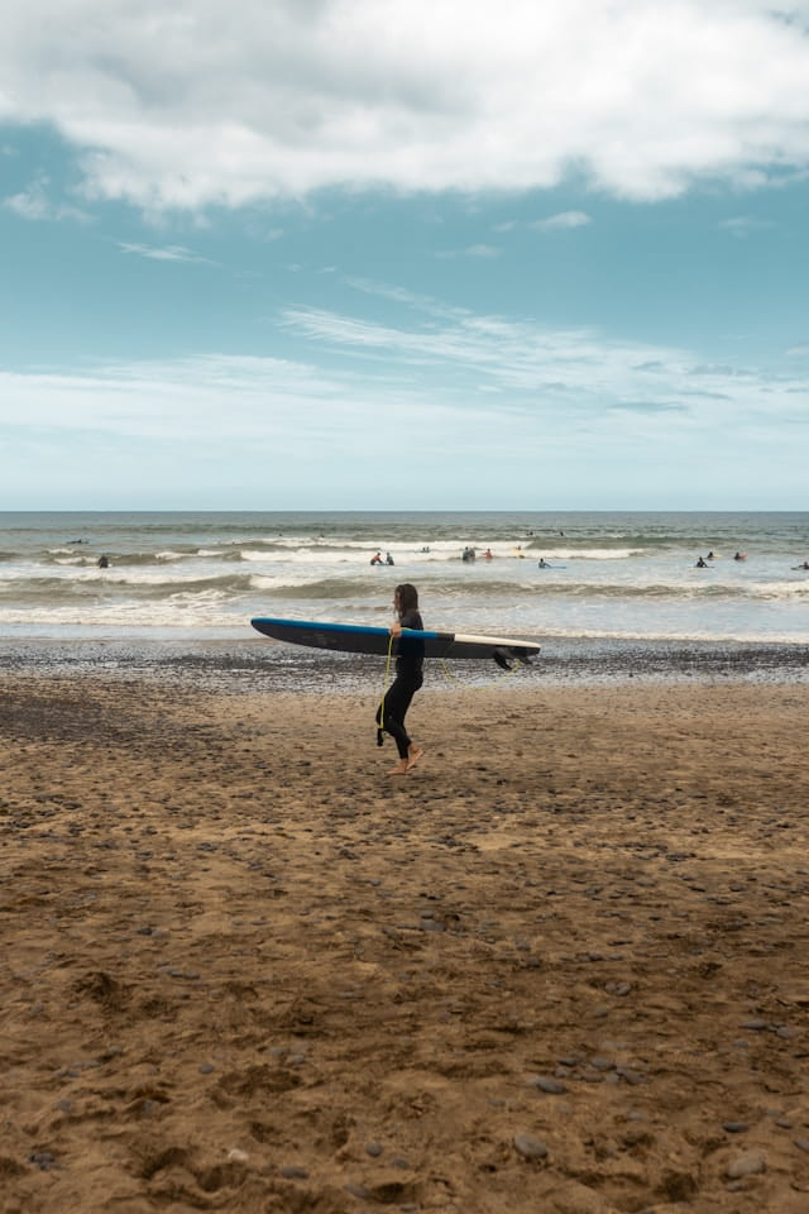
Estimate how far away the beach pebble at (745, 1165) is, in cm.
319.5
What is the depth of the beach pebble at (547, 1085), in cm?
368.0
